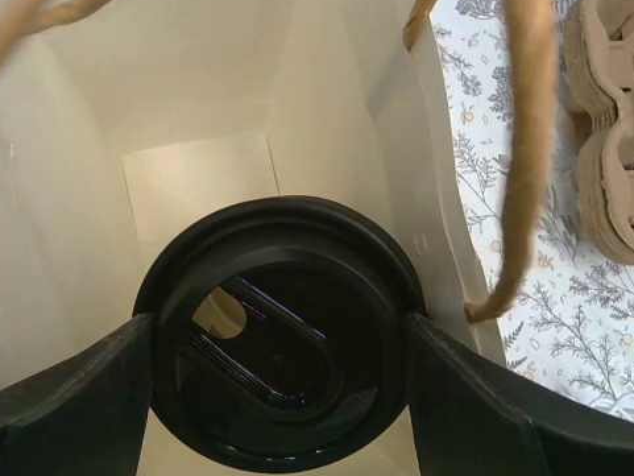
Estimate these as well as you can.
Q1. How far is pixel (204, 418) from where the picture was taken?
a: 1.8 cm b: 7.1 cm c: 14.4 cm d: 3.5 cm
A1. c: 14.4 cm

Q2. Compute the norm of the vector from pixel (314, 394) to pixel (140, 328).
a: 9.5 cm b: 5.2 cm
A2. b: 5.2 cm

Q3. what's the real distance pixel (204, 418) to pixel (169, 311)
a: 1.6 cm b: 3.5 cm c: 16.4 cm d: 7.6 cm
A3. b: 3.5 cm

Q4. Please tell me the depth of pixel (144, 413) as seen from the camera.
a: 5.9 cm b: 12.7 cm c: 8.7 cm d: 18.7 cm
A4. b: 12.7 cm

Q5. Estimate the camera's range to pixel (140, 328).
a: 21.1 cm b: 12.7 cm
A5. b: 12.7 cm

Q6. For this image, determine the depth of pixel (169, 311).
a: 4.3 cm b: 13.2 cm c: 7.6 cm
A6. b: 13.2 cm

